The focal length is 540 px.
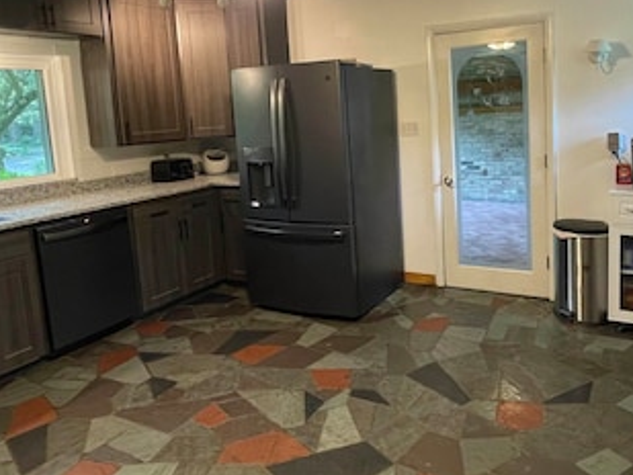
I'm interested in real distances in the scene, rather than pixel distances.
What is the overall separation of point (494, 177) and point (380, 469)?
7.86ft

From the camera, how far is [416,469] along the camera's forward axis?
237 cm

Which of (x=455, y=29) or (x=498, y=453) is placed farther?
(x=455, y=29)

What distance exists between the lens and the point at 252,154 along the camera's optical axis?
4041mm

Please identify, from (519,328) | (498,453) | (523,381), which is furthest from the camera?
(519,328)

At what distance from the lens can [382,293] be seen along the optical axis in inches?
167

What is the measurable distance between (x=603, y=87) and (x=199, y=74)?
3.25 meters

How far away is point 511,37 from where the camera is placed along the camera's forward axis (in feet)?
11.9

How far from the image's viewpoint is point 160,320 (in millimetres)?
4359

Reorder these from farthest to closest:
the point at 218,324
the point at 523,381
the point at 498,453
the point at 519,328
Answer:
the point at 218,324, the point at 519,328, the point at 523,381, the point at 498,453

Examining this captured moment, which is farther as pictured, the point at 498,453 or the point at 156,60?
the point at 156,60

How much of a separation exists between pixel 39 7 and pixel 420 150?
2.87m

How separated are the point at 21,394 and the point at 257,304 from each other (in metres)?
1.56

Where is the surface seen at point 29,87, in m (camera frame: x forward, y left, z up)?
(4.26, 2.10, 1.16)

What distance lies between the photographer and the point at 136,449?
279 centimetres

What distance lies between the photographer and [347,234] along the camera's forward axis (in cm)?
381

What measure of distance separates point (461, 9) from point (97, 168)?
3186mm

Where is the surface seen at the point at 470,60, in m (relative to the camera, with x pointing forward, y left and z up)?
(3.85, -1.18, 1.36)

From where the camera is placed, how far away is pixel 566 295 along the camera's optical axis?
11.5 ft

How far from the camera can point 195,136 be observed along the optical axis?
4.81 metres

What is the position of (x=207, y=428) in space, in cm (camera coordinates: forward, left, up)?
(288, 49, -90)

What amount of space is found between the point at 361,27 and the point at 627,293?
2786 millimetres
